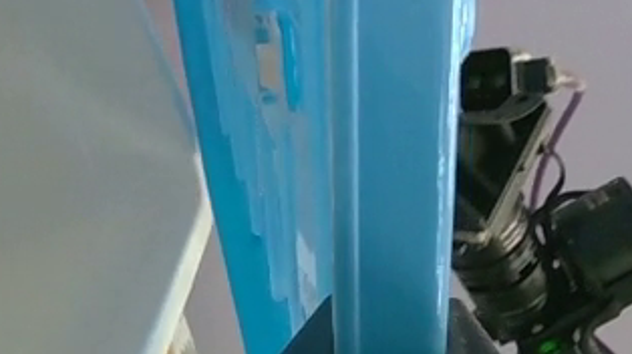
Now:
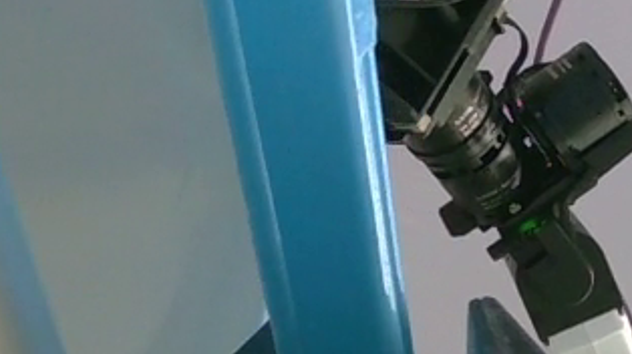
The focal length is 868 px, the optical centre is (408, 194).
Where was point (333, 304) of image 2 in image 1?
moved
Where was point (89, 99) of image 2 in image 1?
out of view
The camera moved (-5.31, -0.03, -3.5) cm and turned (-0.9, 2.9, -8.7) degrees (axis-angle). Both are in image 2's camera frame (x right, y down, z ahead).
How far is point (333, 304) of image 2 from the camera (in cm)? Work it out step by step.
Match in image 1: it moved, so can't triangulate
Estimated depth: about 10.2 cm
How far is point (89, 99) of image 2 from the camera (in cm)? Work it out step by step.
Match in image 1: out of view, so can't triangulate
Estimated depth: about 43.0 cm
